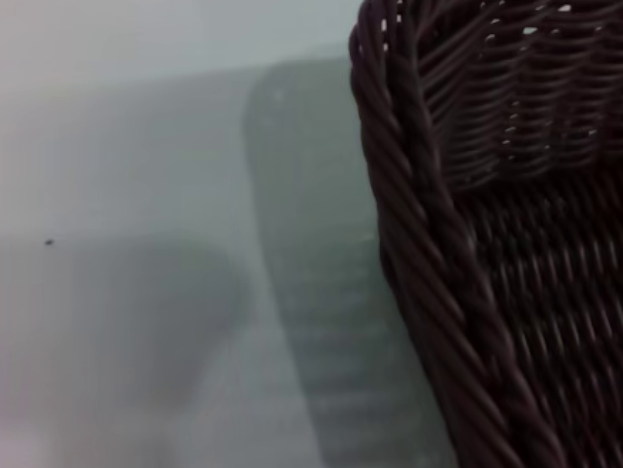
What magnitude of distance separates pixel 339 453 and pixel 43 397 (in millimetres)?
93

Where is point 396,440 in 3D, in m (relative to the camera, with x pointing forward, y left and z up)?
(0.284, -0.028, -0.067)

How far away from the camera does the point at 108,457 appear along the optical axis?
0.259 metres

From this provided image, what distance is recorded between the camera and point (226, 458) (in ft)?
0.877

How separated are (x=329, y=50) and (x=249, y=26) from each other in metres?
0.032

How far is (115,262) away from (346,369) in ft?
0.273

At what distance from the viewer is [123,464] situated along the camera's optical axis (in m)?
0.259

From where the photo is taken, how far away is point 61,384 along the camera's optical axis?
0.864 ft

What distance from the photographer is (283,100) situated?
1.038 ft

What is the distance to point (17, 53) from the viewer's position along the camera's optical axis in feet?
0.970

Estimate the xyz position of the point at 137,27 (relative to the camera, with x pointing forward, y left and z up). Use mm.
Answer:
(314, 63, 75)

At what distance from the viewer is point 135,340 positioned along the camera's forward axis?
27.3cm

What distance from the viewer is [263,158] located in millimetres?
304

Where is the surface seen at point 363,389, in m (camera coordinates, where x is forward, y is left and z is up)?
(0.287, -0.017, -0.051)

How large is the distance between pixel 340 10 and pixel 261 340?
0.461 ft

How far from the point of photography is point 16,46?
0.297 m

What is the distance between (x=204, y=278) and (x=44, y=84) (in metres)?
0.085

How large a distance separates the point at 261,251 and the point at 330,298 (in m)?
0.029
